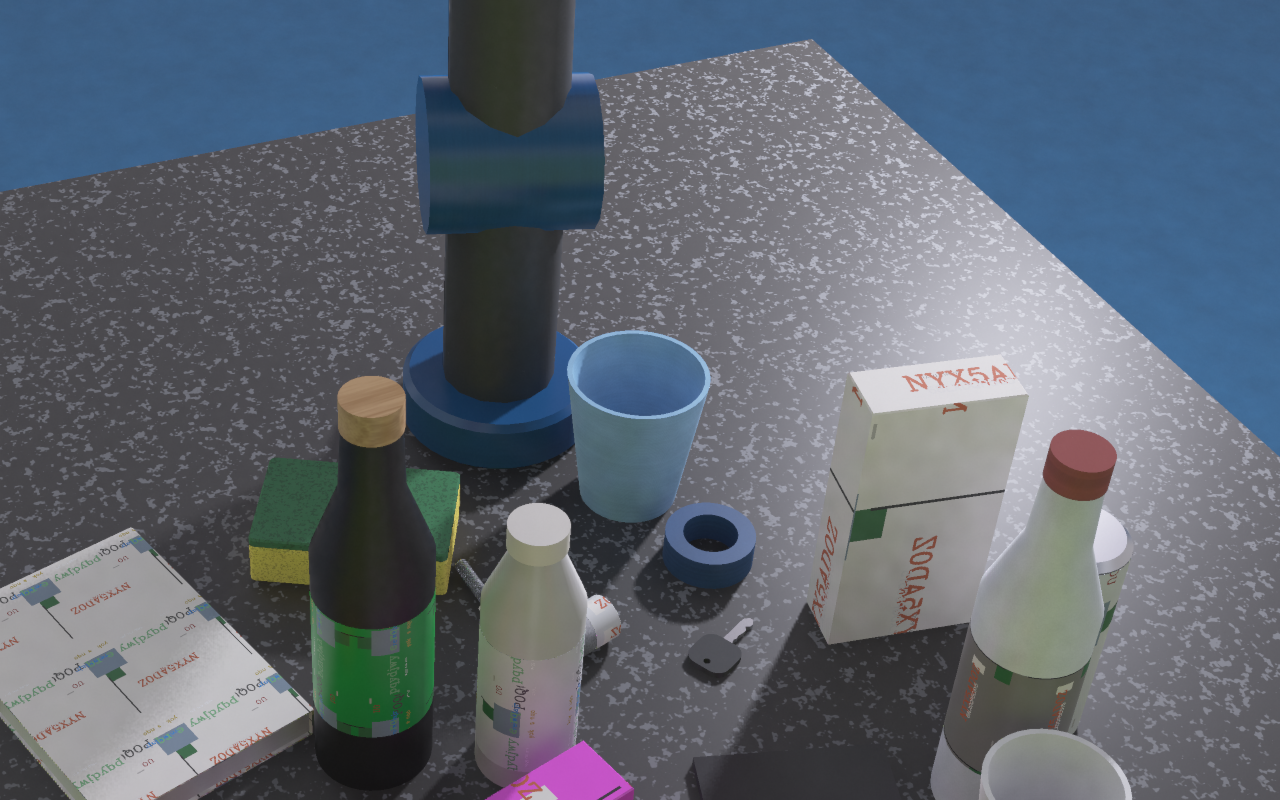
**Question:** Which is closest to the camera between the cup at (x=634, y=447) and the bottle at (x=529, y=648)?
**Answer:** the bottle

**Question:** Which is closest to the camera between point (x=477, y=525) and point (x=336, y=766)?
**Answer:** point (x=336, y=766)

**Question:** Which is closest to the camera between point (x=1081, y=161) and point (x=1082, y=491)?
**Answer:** point (x=1082, y=491)

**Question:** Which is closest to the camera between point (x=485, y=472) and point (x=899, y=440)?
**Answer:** point (x=899, y=440)

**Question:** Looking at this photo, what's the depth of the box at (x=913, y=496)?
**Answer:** 1058 mm

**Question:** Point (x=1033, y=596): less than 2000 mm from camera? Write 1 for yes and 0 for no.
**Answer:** 1

